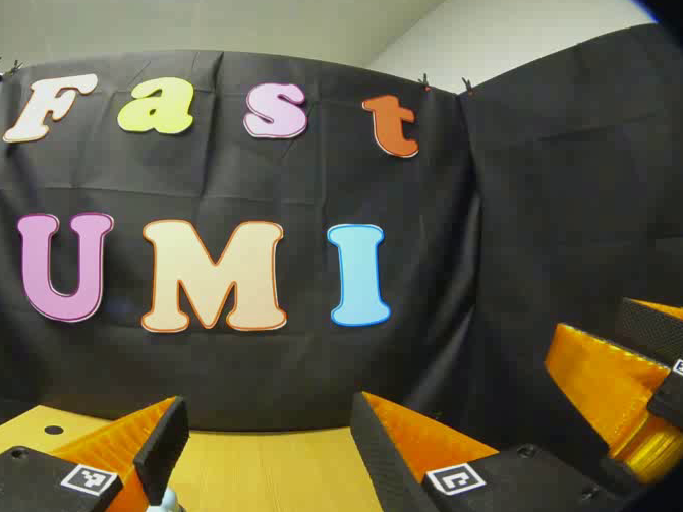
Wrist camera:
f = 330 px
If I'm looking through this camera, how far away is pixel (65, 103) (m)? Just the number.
0.587
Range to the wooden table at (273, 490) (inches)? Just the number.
17.3
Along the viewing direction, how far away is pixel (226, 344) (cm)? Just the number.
68.4
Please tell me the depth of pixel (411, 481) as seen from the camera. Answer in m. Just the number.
0.071
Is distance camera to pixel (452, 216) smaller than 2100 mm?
yes
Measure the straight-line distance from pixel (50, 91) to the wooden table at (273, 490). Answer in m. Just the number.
1.328
